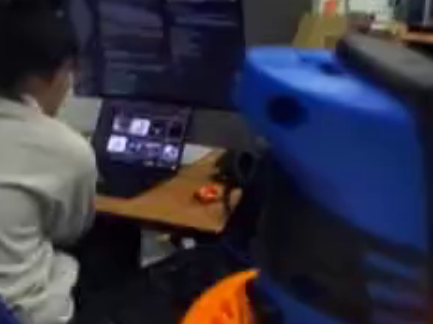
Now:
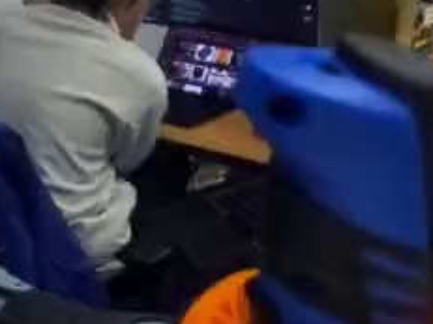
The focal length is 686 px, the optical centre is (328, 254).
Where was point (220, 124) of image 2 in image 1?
[160, 193]
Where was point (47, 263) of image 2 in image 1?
out of view
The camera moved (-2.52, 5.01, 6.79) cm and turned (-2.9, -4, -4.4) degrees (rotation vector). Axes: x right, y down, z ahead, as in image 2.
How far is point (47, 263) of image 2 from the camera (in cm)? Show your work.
In image 1: out of view, so can't triangulate
Depth ≈ 130.3 cm
